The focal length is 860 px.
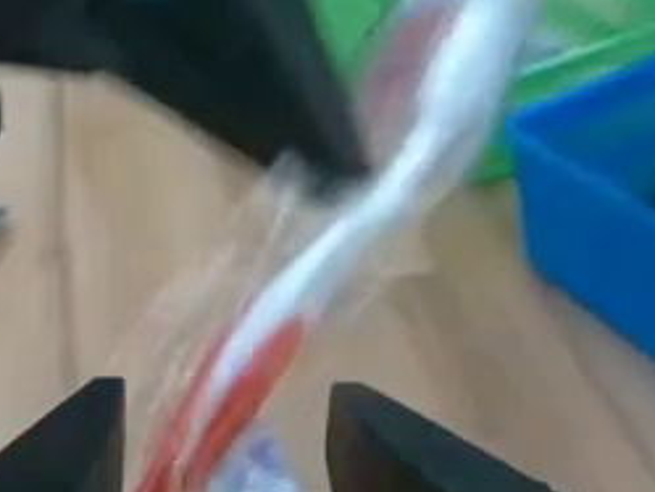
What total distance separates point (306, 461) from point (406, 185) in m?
0.14

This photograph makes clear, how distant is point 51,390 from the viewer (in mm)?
277

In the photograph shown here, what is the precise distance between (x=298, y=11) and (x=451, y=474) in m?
0.08

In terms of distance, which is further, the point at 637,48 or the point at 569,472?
the point at 637,48

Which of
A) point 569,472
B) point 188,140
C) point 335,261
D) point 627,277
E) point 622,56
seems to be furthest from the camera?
point 188,140

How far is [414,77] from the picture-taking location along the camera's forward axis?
0.14m

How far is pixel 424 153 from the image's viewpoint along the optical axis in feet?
0.45

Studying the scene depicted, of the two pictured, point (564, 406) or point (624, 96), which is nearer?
point (564, 406)

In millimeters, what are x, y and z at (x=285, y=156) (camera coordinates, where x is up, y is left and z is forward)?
(14, 7, 134)

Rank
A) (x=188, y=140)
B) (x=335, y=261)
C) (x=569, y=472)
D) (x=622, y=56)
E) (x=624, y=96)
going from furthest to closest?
(x=188, y=140)
(x=622, y=56)
(x=624, y=96)
(x=569, y=472)
(x=335, y=261)

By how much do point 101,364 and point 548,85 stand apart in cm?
19.1

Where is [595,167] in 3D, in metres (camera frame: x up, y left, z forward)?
(0.028, -0.092, 0.326)

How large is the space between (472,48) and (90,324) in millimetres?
201

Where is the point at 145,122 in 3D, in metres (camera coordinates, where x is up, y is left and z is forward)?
(0.060, 0.088, 0.407)

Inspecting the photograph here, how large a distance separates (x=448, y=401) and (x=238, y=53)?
0.563 feet

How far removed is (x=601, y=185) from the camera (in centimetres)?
26.8

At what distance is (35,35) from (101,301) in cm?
18.4

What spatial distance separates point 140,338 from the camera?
0.30m

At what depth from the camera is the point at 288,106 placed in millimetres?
132

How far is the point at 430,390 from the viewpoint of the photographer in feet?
0.92

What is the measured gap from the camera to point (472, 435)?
0.27 meters

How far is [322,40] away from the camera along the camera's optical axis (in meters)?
0.14

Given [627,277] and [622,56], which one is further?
[622,56]
